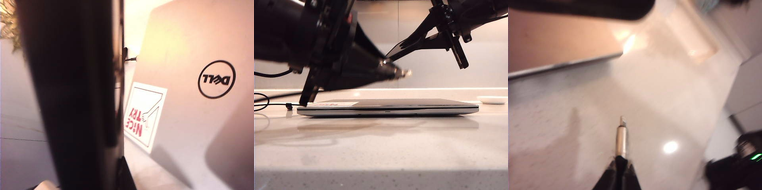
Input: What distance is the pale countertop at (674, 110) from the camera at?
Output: 0.309 m
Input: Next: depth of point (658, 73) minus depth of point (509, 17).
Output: 0.179 m
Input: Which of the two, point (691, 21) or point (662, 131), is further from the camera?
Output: point (691, 21)
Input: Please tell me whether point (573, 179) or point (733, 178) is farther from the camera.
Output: point (733, 178)
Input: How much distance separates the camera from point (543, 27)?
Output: 0.181 m
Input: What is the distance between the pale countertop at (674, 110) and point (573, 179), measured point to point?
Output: 0.202 m
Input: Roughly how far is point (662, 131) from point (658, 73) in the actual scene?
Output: 0.123 m
